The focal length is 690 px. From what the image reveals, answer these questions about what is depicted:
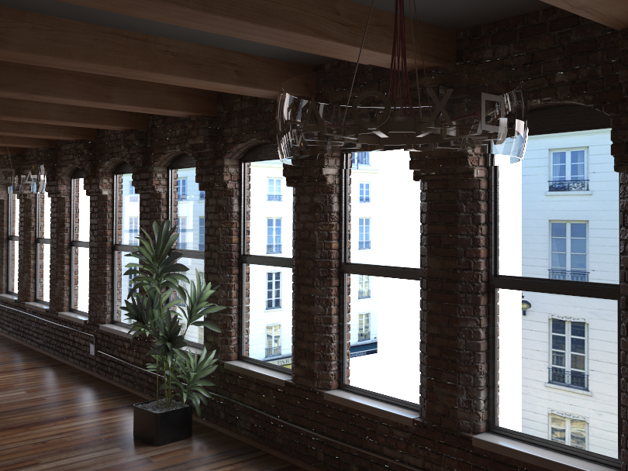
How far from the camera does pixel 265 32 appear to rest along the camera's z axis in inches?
144

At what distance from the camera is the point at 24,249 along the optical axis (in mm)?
11308

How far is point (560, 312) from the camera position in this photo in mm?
4298

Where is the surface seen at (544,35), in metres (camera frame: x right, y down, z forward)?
(1.39, -1.21, 4.11)

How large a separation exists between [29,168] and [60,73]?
3.03ft

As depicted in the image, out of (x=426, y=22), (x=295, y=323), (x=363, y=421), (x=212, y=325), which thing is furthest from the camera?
(x=212, y=325)

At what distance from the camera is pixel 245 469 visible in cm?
585

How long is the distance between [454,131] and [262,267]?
4.88m

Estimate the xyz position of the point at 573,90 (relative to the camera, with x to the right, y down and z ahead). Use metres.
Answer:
(1.51, -0.84, 3.97)

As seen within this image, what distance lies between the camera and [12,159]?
11137mm

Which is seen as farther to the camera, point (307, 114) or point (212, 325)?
point (212, 325)

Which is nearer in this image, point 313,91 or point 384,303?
point 313,91

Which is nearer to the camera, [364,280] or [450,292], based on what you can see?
[450,292]

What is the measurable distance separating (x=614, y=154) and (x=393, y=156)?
5.88ft

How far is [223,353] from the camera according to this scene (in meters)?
6.90

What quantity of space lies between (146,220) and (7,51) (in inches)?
159

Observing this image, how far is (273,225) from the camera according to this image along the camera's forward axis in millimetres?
6527

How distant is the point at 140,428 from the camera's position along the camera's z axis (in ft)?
21.5

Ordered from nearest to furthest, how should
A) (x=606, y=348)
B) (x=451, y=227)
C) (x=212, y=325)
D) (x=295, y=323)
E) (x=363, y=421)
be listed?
(x=606, y=348) → (x=451, y=227) → (x=363, y=421) → (x=295, y=323) → (x=212, y=325)

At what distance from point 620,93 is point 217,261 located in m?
4.24

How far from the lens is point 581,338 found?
420 centimetres

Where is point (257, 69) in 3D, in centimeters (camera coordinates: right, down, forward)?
(-44, -130, 532)

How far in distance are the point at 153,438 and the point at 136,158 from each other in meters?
3.17
